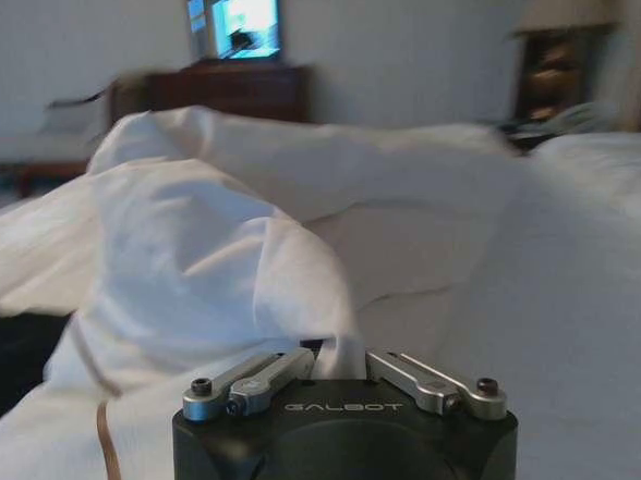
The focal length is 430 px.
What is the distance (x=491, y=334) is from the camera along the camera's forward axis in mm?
677

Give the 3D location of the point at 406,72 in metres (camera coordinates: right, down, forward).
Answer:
(0.665, -1.304, 3.334)

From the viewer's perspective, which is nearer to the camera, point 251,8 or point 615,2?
point 615,2

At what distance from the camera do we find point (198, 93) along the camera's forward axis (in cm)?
309.0

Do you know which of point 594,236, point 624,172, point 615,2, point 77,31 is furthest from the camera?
point 77,31

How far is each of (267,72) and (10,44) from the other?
2.430m

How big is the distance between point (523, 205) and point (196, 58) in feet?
9.980

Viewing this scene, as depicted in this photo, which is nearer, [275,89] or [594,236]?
[594,236]

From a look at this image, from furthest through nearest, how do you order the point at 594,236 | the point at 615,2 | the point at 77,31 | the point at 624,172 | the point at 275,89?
1. the point at 77,31
2. the point at 275,89
3. the point at 615,2
4. the point at 624,172
5. the point at 594,236

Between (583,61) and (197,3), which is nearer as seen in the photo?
(583,61)

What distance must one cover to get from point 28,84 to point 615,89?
14.293 ft

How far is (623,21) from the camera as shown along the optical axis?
1917 millimetres

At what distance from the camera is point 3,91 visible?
3.771m

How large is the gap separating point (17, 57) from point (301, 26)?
2505mm

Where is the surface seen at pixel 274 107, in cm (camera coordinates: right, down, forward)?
(-33.2, -95.8, 307.3)

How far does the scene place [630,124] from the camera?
1.798 metres

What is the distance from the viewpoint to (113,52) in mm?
3511

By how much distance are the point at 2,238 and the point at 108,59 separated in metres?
3.184

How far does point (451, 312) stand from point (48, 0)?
4155mm

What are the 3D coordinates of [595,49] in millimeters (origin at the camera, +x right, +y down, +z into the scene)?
(1356, -941, 2134)

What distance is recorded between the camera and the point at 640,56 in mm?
1780

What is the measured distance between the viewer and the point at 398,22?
319.9cm

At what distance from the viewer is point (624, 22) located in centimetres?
190.8
